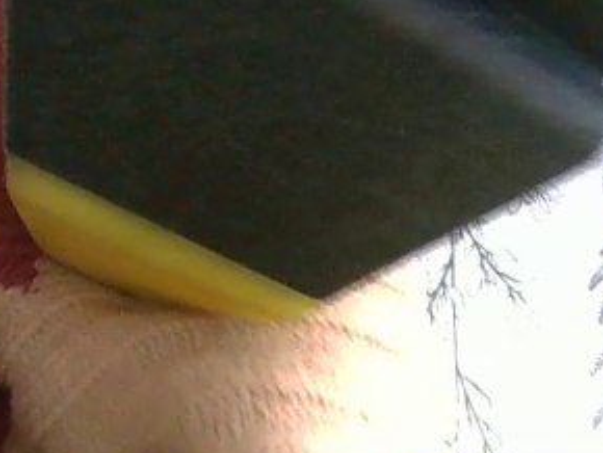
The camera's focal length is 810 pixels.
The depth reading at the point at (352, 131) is 6.6 cm.
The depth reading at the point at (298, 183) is 7.2 cm.
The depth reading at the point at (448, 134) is 6.5 cm.
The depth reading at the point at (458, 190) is 7.1 cm.
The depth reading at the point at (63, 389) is 9.8 cm.
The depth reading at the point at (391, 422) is 9.4 cm.
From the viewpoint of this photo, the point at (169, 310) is 9.6 cm away.
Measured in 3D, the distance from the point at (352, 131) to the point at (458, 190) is 1.2 cm.
